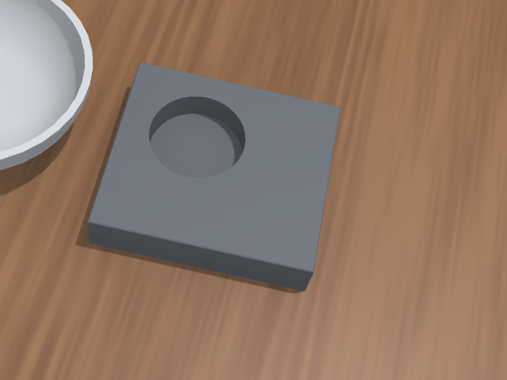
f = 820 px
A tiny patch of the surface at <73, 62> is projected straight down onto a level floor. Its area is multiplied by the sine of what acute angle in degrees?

30 degrees.

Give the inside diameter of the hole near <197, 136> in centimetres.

3.8cm.

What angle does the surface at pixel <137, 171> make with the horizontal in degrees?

0 degrees.

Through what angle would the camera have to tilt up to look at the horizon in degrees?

60 degrees.

